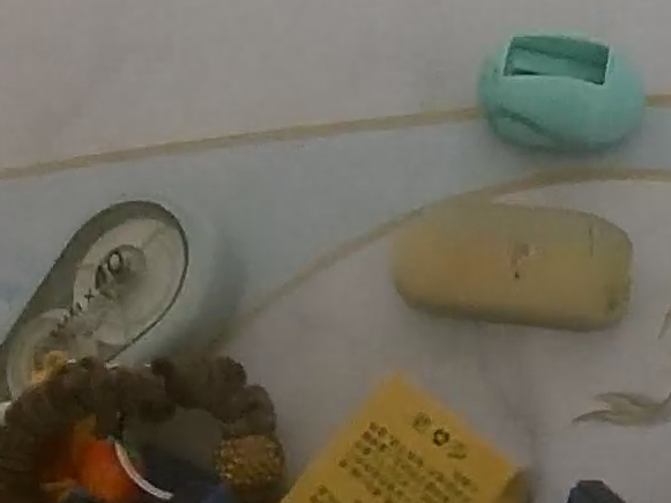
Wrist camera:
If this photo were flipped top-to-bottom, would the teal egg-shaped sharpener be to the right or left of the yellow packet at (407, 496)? Right.
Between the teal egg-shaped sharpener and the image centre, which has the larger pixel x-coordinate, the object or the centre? The object.
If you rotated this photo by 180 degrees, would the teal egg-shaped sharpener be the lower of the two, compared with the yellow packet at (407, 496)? Yes.
